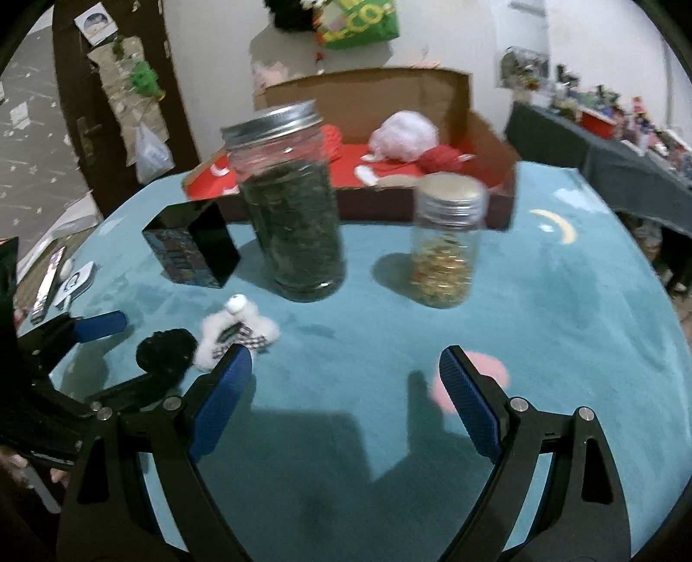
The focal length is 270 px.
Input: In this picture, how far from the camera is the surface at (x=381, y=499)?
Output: 9.0 centimeters
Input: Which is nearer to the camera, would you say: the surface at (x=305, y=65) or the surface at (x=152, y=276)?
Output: the surface at (x=152, y=276)
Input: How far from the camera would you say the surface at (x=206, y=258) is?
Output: 19.0 centimeters
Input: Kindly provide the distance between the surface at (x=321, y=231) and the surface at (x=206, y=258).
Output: 10.0 centimeters
